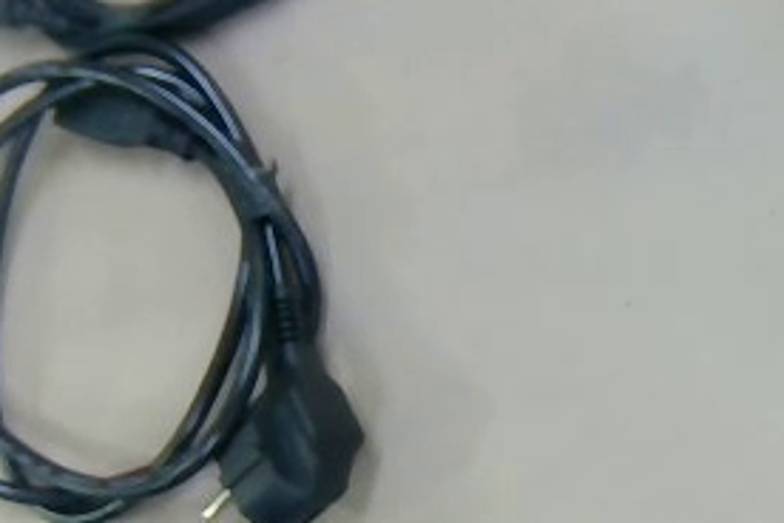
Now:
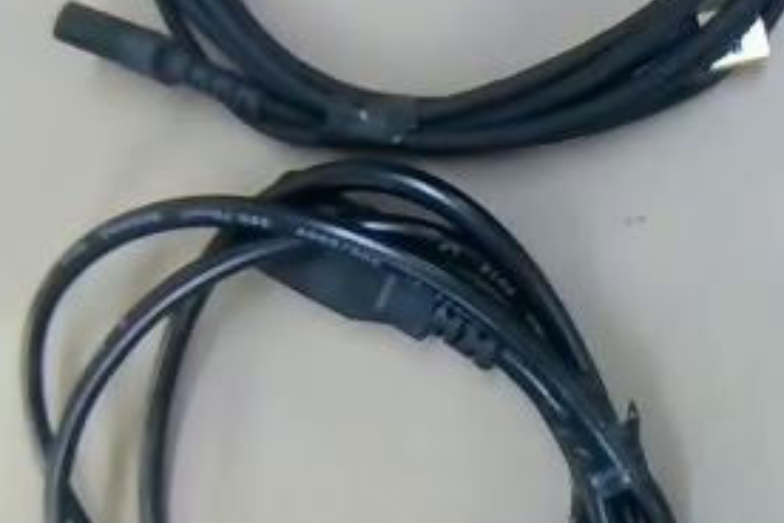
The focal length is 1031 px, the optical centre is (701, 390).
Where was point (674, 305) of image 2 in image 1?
[308, 103]
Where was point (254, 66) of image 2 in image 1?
[62, 1]
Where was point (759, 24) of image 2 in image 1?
out of view
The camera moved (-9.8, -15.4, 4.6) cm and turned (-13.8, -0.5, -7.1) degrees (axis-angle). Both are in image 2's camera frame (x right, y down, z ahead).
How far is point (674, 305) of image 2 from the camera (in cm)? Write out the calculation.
Match in image 1: (308, 103)
Lens distortion: too large to triangulate
Depth by eye: about 22.1 cm
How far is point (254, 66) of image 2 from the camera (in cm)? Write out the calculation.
Match in image 1: (62, 1)
Lens distortion: too large to triangulate
Depth by eye: about 20.0 cm
